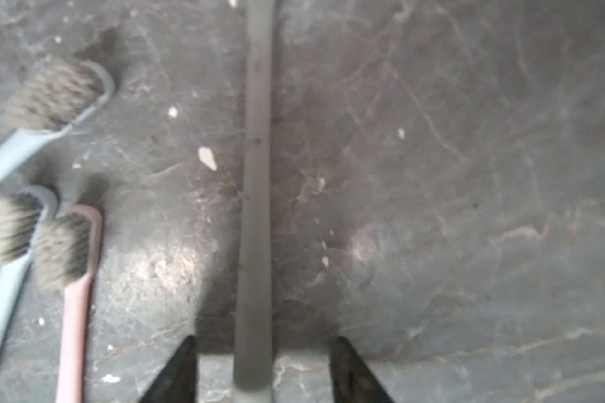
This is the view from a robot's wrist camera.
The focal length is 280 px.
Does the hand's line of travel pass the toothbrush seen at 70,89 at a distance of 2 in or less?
No.

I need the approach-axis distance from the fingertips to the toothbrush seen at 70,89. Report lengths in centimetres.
Approx. 0.8 cm.

